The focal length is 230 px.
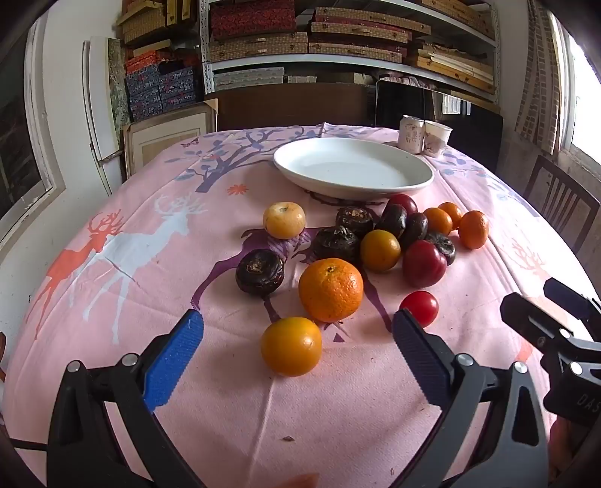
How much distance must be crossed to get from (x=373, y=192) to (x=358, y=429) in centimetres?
22.6

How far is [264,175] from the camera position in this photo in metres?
0.361

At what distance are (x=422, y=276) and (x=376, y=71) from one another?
1.428m

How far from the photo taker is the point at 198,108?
1008 millimetres

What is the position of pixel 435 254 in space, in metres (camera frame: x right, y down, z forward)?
(0.114, 0.006, 0.166)

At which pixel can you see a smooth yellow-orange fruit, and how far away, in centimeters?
[291, 346], 11.8 centimeters

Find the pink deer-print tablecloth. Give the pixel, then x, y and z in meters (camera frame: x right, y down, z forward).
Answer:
[150, 240], at (-0.177, -0.008, 0.239)

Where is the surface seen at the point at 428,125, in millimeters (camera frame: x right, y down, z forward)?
(313, -292, 430)

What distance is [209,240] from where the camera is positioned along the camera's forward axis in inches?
9.48

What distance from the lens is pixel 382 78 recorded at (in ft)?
3.338

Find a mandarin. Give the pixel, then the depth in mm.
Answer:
[331, 290], 145 mm

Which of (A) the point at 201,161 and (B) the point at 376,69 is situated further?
(B) the point at 376,69

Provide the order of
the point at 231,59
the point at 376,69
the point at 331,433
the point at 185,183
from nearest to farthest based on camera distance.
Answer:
1. the point at 331,433
2. the point at 185,183
3. the point at 231,59
4. the point at 376,69

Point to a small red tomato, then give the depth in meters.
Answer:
(420, 308), 0.143 meters

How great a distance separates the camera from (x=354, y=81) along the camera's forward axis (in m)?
1.017

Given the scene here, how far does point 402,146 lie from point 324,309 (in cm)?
50.4

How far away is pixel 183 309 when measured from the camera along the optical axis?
0.172 meters

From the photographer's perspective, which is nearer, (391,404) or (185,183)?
(391,404)

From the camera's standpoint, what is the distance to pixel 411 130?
44.5 centimetres

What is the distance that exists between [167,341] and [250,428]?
0.257 ft

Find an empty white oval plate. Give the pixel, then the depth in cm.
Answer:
(353,167), 37.4 cm

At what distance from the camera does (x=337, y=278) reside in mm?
149
